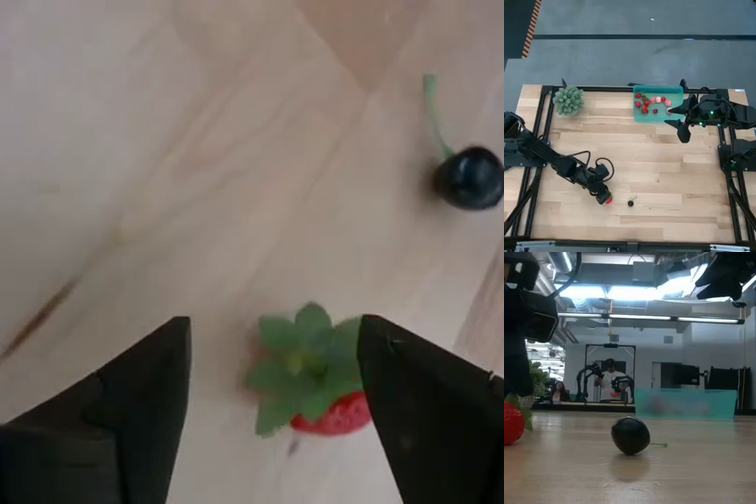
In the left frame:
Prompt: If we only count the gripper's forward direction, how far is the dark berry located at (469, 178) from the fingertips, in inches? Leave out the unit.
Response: 2.5

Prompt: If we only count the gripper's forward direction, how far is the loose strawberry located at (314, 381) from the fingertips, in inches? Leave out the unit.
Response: 0.3

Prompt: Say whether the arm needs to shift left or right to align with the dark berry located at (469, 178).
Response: right

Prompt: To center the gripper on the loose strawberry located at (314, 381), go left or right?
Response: right

